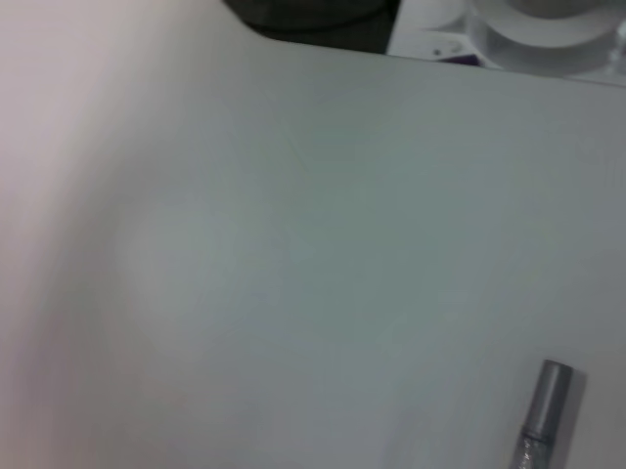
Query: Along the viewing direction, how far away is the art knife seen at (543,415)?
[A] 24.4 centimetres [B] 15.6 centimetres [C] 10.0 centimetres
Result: A
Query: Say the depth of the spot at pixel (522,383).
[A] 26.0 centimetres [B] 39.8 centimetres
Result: A
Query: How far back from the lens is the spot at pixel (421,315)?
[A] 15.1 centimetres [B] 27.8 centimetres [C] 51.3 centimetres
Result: B
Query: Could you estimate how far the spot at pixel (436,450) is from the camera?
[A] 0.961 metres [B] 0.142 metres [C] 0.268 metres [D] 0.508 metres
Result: C
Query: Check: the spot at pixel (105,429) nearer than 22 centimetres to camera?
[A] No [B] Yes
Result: A
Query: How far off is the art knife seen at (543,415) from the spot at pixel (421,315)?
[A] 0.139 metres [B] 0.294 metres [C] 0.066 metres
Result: C
